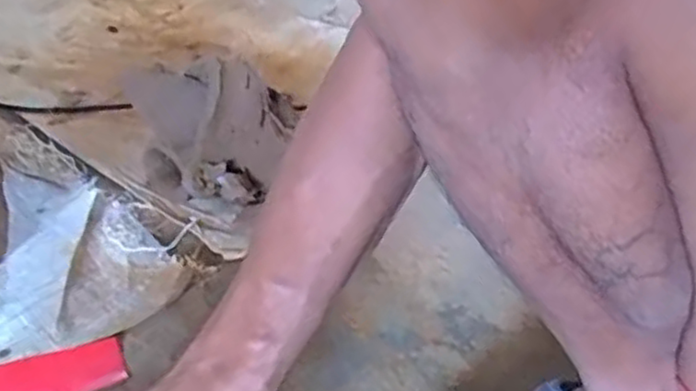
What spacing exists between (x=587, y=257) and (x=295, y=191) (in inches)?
6.84

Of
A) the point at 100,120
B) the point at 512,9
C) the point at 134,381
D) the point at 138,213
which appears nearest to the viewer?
the point at 512,9

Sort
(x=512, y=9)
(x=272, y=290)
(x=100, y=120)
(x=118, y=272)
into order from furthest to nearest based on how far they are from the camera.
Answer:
(x=100, y=120), (x=118, y=272), (x=272, y=290), (x=512, y=9)

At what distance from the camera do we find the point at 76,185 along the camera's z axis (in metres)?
0.724

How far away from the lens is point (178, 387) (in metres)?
0.374

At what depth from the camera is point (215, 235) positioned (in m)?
0.685

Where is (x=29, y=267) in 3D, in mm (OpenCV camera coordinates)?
(-275, 62, 616)

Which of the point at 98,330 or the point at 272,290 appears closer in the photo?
the point at 272,290

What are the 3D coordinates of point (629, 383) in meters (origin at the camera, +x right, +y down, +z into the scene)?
(0.164, 0.110, 0.399)

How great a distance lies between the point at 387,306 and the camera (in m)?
0.630

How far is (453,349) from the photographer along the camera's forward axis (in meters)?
0.606

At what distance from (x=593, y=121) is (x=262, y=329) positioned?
0.715 ft

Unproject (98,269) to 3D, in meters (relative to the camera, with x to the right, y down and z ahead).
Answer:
(-0.220, 0.065, 0.627)

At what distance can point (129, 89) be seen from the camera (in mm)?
882

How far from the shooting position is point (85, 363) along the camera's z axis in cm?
55.6

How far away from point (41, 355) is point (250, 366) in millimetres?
261

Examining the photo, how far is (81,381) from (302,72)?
1.644 feet

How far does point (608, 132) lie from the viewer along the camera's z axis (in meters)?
0.231

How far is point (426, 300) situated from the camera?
0.646 meters

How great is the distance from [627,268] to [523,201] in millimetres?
49

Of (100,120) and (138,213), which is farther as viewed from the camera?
(100,120)

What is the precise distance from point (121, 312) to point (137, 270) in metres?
0.050

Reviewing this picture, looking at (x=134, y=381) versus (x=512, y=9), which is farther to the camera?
(x=134, y=381)
